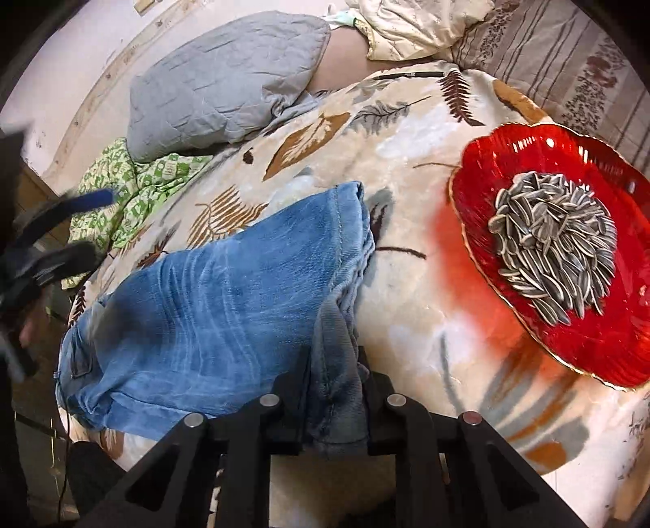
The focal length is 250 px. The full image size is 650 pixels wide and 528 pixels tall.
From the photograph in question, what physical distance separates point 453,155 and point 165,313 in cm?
31.5

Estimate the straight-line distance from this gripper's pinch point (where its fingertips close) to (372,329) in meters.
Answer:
0.039

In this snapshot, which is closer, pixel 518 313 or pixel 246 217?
pixel 518 313

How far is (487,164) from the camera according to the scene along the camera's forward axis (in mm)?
145

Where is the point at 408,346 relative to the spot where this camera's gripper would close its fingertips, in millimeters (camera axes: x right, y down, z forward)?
(47, 0, 13)

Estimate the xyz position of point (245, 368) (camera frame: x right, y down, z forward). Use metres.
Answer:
(-0.056, 0.056, 0.155)

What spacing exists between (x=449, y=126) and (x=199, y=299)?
1.084 ft

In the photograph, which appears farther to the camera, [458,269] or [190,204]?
[190,204]

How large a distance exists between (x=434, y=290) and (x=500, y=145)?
0.132 meters

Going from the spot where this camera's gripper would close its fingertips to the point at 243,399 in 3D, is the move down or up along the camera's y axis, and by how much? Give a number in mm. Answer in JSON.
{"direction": "down", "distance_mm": 37}

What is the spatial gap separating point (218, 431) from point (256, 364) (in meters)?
0.090

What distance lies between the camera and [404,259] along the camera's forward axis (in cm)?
17.3

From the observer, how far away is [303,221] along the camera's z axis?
16.6 cm

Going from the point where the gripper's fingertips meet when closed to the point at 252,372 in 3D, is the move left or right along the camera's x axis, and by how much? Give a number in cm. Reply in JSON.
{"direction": "left", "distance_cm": 5.2}

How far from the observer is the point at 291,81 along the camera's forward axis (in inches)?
15.44

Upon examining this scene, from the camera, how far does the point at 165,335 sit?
0.186m

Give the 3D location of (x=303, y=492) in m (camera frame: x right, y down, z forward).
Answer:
(-0.017, 0.134, 0.120)

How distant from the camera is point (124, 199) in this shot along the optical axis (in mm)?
467

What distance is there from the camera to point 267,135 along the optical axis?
414mm

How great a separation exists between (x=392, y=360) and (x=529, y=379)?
88mm

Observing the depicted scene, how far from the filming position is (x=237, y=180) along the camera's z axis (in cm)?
36.3

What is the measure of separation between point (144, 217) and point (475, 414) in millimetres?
707

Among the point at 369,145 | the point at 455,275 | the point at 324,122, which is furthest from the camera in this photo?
the point at 324,122

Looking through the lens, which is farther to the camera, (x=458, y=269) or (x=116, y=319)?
(x=116, y=319)

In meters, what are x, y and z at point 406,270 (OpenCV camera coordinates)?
(0.054, -0.011, 0.169)

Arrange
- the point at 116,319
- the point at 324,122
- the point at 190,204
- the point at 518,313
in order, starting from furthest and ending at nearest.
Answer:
1. the point at 190,204
2. the point at 324,122
3. the point at 116,319
4. the point at 518,313

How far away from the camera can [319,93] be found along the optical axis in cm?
47.3
